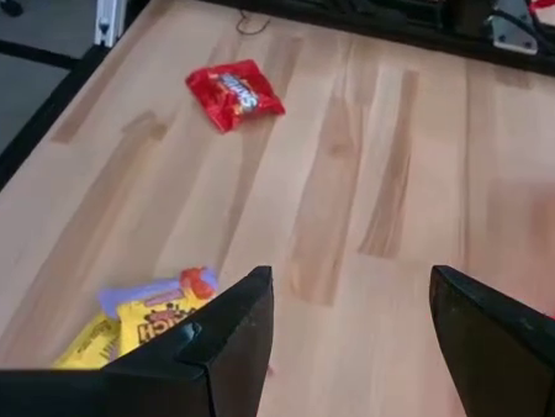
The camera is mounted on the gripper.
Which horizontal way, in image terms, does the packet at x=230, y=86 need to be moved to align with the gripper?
right
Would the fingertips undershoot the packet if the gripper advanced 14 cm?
yes
